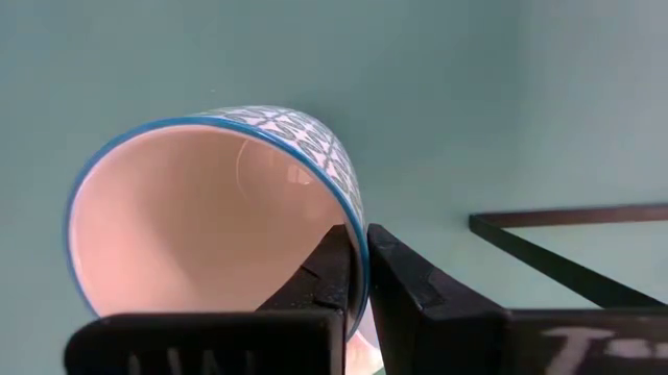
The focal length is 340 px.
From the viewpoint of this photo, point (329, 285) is 66 mm away.
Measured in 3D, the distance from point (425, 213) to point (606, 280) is 113 mm.
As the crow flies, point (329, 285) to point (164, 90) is 187 mm.
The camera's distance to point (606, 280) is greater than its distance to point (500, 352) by 70 mm.
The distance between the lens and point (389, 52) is 201 mm.
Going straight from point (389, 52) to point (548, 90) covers 100 mm.
